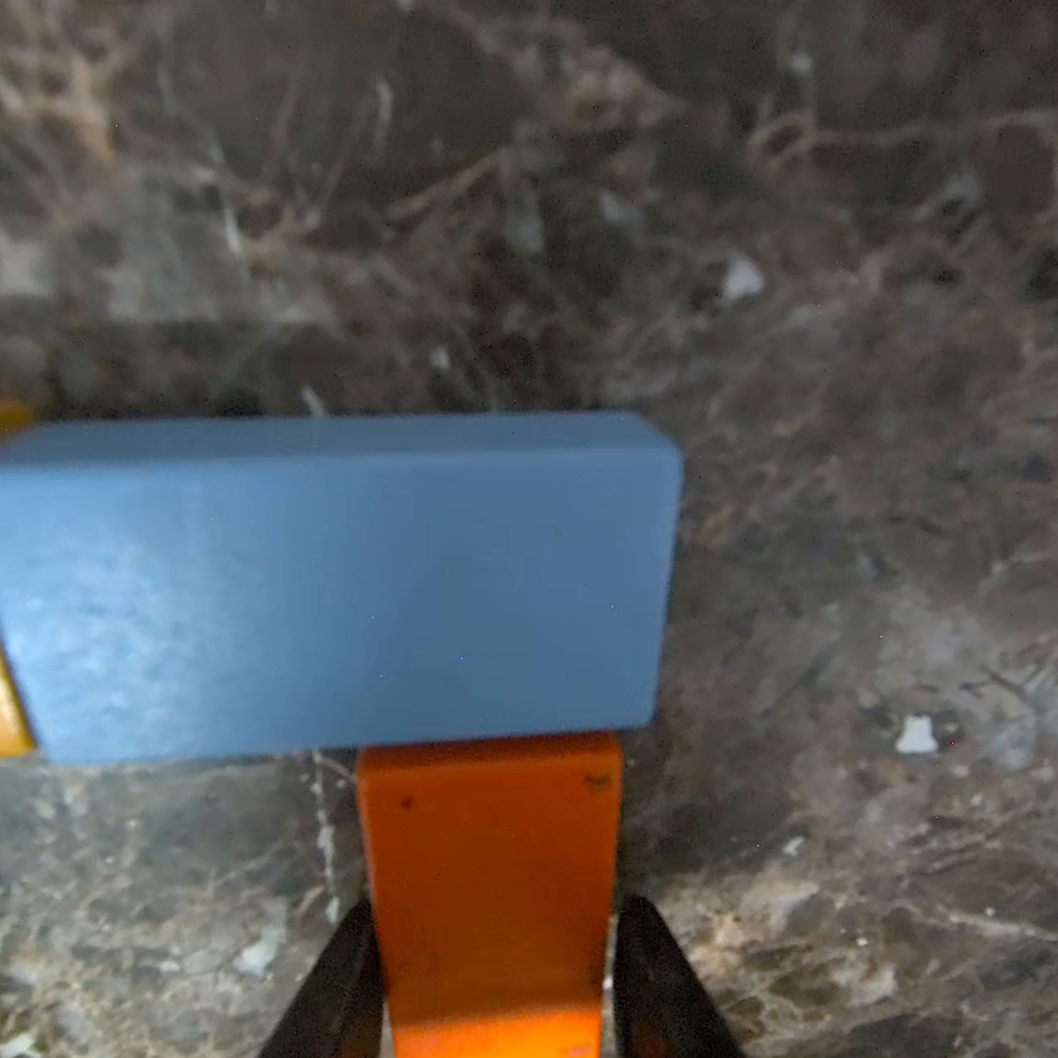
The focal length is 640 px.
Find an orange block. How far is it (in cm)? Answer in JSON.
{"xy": [487, 817], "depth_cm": 7.3}
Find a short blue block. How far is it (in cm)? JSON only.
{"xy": [254, 585], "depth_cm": 5.7}
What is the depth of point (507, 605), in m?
0.06
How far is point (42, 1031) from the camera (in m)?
0.10
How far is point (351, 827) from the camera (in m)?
0.09
